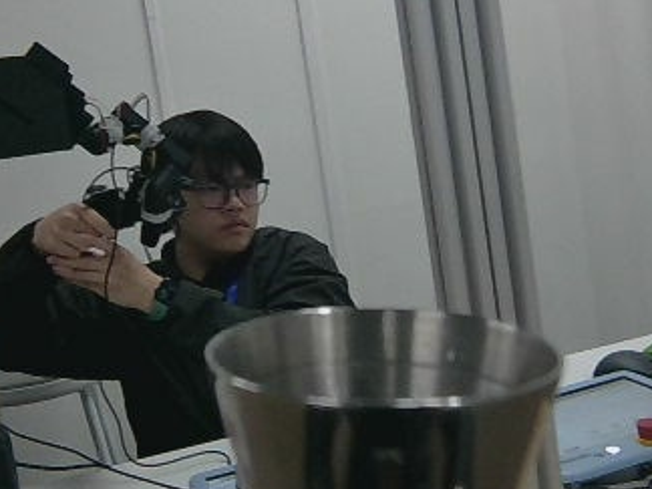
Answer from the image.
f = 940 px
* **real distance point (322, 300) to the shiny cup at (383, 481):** 1.3 m.
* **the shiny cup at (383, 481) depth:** 0.2 m.
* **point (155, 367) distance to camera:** 1.5 m.
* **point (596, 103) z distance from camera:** 2.8 m.
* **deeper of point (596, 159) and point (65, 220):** Point (596, 159).
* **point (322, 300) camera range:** 1.5 m.
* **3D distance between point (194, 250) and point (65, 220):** 0.3 m.
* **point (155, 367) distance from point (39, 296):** 0.2 m.
